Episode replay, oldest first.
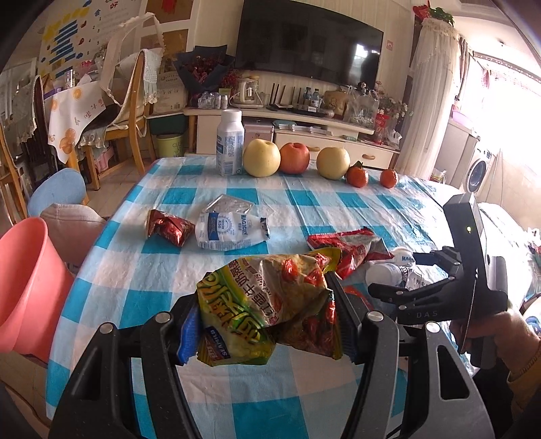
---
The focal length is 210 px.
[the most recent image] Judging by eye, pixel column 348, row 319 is 8 centimeters from the camera.
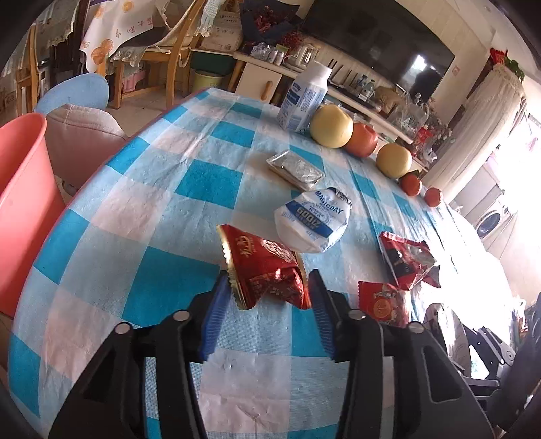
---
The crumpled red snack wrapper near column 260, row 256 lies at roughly 11 centimeters from the camera.
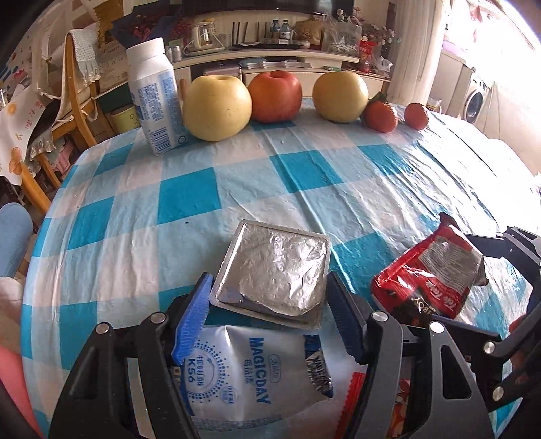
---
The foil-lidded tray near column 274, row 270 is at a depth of 12 centimeters.
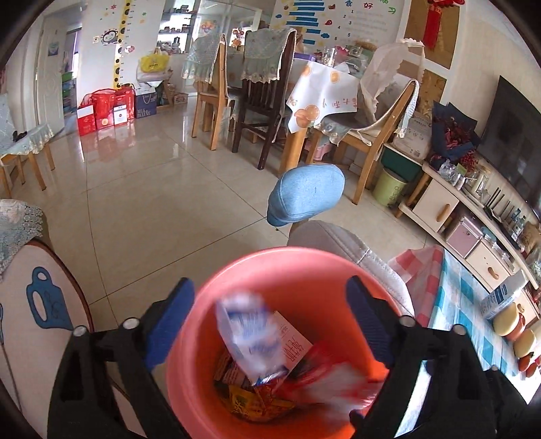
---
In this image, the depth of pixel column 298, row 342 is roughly 26 centimeters.
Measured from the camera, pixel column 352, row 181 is 155 centimeters away.
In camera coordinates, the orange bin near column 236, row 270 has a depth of 19 centimeters.
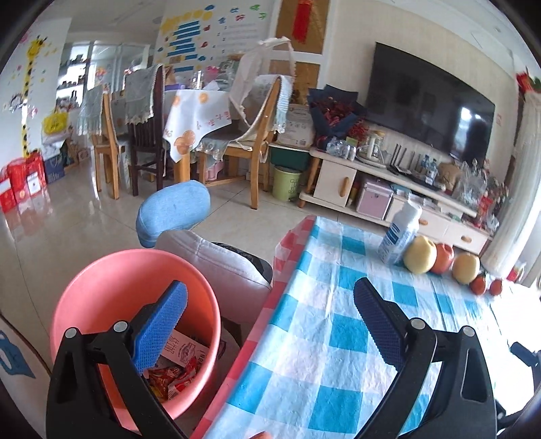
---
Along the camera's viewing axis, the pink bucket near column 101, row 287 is 20 centimeters out.
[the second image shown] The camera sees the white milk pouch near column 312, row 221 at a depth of 18 centimeters.
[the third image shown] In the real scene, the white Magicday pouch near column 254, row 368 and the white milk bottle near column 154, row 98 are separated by 23 centimeters, point to point.
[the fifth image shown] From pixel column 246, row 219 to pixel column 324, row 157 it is 66 centimeters.
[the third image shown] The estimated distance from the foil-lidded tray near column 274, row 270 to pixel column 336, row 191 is 10 centimeters.
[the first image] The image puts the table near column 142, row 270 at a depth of 21 centimeters.
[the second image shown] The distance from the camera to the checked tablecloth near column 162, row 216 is 15 centimeters.
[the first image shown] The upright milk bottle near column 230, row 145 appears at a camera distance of 38 centimeters.
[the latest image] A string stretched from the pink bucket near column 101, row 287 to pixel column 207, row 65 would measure 211 centimeters.
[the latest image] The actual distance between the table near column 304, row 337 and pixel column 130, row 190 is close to 177 centimeters.
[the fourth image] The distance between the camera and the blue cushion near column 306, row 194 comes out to 44 centimeters.
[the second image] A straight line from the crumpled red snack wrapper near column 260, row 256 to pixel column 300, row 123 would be 29 centimeters long.
